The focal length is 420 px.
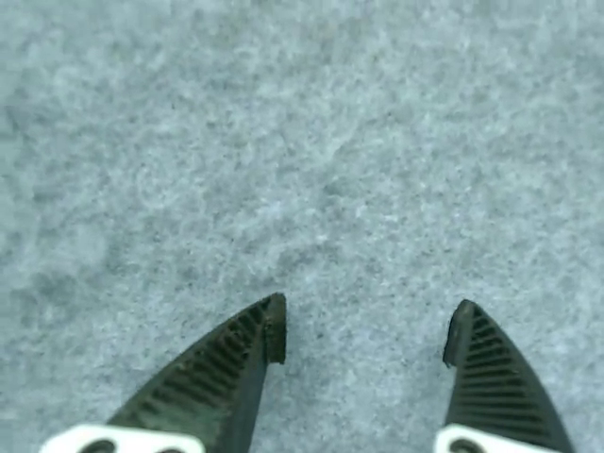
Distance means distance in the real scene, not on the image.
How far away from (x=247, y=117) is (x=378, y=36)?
0.147ft

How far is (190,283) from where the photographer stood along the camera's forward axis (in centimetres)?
12.2

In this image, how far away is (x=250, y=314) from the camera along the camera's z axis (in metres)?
0.108

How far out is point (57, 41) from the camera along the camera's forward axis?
4.66 inches

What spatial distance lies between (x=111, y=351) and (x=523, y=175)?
5.10 inches

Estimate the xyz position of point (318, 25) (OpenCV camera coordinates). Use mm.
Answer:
(2, -58, 123)

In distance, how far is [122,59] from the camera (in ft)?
0.392

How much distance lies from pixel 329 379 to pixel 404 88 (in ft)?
0.288

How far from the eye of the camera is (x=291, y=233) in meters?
0.123

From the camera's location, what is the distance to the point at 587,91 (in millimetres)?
128

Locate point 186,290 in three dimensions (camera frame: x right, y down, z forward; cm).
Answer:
(-3.6, 1.8, 12.1)

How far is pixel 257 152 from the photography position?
12.2 centimetres

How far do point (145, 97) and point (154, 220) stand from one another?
0.035 m

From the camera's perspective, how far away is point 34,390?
0.119 metres

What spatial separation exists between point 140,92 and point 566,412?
6.14 inches

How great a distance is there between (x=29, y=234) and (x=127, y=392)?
0.052m

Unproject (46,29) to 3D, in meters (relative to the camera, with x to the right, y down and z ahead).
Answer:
(-0.074, -0.055, 0.118)

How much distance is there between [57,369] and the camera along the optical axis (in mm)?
119
